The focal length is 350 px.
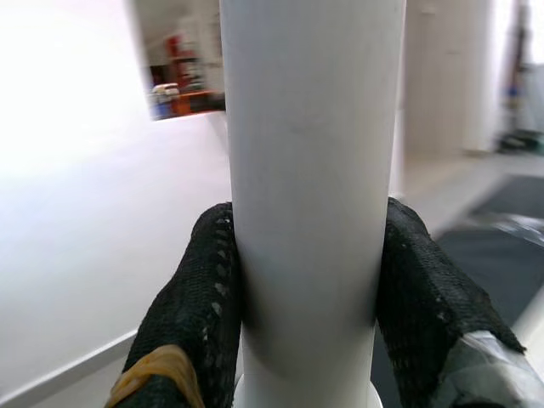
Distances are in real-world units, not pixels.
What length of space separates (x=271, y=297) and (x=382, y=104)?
0.043 metres

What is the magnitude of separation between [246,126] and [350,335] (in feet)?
0.163

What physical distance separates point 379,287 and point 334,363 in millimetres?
20

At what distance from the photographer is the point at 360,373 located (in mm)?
84

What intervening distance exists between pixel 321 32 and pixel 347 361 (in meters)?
0.068

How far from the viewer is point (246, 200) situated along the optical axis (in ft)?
0.223

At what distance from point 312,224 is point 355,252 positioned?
0.011 meters

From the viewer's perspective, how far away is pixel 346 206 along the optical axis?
6.3 centimetres

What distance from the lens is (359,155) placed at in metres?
0.061

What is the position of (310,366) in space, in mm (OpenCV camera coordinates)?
(9, 37, 77)

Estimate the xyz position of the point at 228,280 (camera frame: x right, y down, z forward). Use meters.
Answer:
(-0.009, 0.015, 0.068)

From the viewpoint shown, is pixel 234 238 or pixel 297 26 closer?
pixel 297 26

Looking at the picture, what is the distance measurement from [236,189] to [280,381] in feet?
0.152

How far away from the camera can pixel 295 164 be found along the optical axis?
61 millimetres

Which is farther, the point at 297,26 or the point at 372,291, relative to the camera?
the point at 372,291

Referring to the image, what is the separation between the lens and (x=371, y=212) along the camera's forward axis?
0.066 metres

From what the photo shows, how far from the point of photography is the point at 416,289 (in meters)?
0.064

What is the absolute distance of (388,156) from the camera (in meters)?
0.066

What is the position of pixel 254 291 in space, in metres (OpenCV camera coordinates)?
(-0.004, 0.019, 0.074)

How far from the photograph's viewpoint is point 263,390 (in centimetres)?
8.5
